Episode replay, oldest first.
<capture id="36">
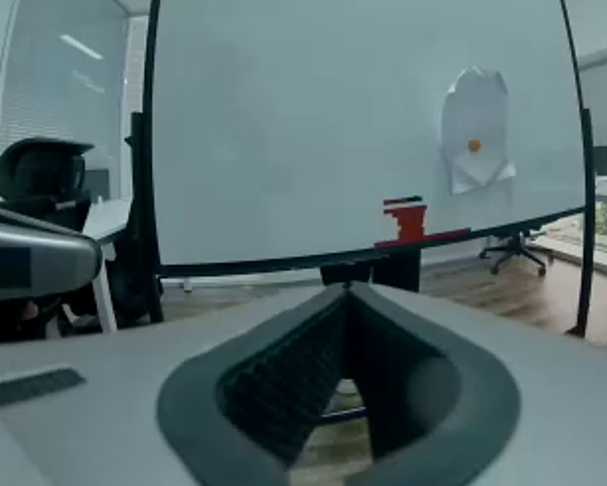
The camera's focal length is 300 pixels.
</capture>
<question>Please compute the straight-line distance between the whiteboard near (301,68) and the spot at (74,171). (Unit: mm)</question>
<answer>666 mm</answer>
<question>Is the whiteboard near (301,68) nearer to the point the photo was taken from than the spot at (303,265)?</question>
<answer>yep</answer>
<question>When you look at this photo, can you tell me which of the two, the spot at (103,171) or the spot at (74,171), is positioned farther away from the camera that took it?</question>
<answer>the spot at (103,171)</answer>
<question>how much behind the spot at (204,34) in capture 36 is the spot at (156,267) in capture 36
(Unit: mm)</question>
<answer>123 mm</answer>
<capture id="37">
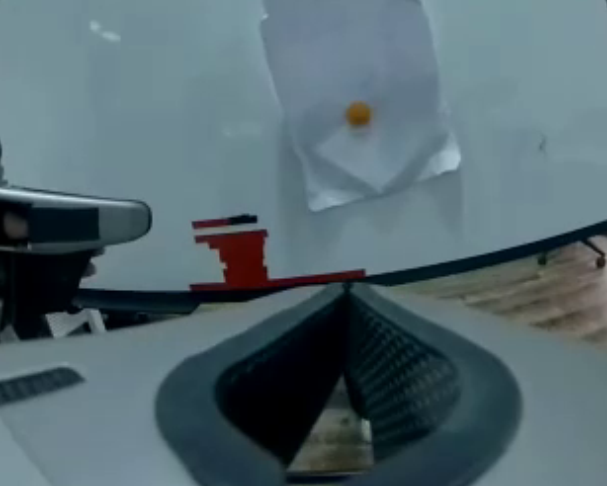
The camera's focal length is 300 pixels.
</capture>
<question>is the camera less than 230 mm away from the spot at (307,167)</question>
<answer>nope</answer>
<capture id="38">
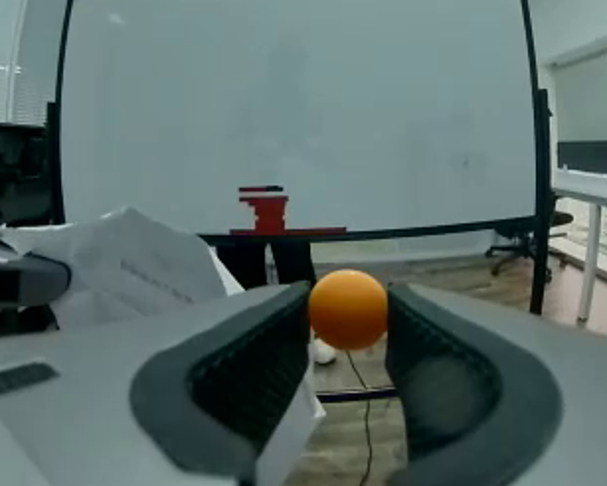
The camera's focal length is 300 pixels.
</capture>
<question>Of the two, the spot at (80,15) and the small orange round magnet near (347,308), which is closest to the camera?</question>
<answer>the small orange round magnet near (347,308)</answer>
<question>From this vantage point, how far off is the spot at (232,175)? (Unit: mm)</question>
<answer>627 mm</answer>
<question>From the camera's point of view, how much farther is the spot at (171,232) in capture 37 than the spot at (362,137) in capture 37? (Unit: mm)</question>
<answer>85 mm</answer>
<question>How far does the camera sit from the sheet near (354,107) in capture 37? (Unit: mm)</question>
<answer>333 mm</answer>
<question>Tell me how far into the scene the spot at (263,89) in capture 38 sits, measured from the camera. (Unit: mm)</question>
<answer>565 mm</answer>
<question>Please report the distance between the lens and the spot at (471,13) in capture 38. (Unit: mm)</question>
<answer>467 mm</answer>
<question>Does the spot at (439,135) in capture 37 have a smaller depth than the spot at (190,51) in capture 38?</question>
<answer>yep</answer>
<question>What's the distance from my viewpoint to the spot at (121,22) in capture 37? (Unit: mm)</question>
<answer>340 mm</answer>
